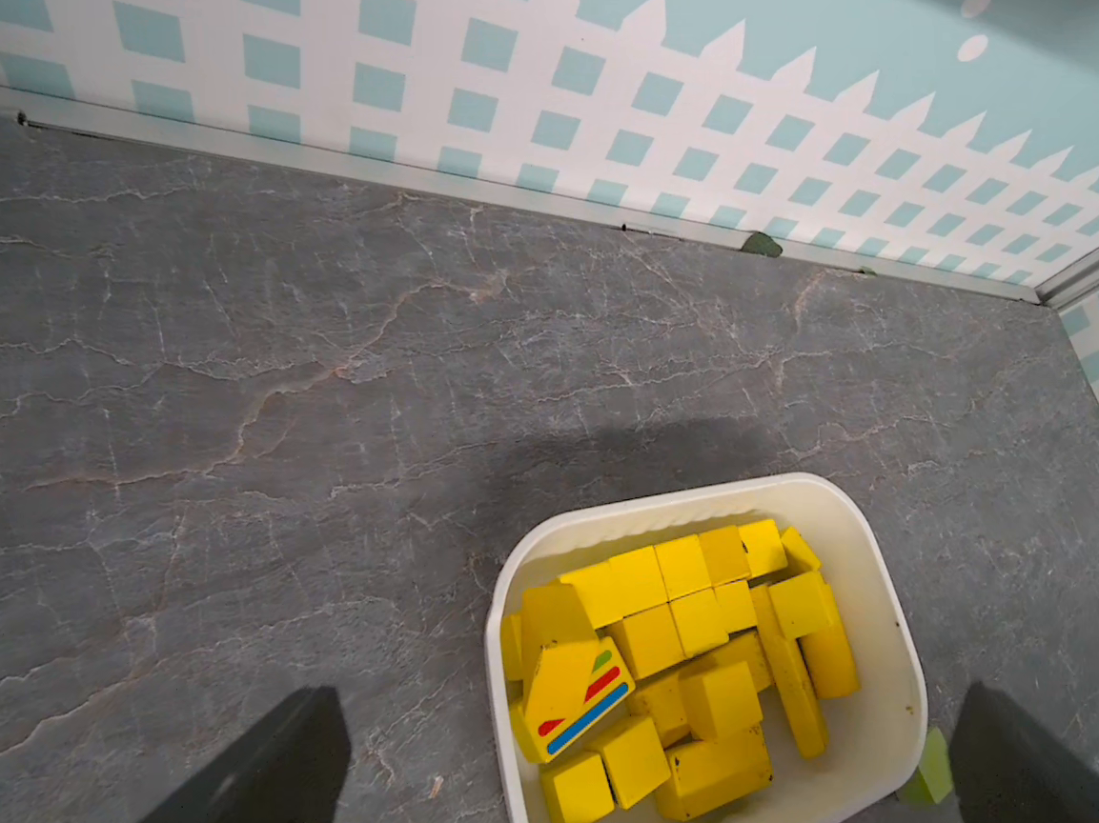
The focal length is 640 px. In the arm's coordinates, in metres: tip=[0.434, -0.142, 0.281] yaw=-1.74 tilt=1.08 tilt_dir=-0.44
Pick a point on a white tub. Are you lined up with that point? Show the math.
White tub: at (711, 501)
Going straight down, the gripper lands at: (398, 765)
Gap right in the picture ≈ 0.140 m
Gap up in the picture ≈ 0.121 m
Picture right, in the arm's axes = (cos(yaw), sin(yaw)) = (cos(-1.74), sin(-1.74)) = (-0.168, -0.986)
Picture up, in the arm's axes = (-sin(yaw), cos(yaw)) = (0.986, -0.168)
Move = gap right × picture right + gap up × picture up = 0.140 × (-0.168, -0.986) + 0.121 × (0.986, -0.168) = (0.096, -0.158) m
New position = tip + move = (0.434, -0.142) + (0.096, -0.158) = (0.530, -0.300) m
Length of the move = √(0.096² + (-0.158)²) = 0.185 m
Lined up (within 0.02 m)? 0.185 ≥ 0.02, so no
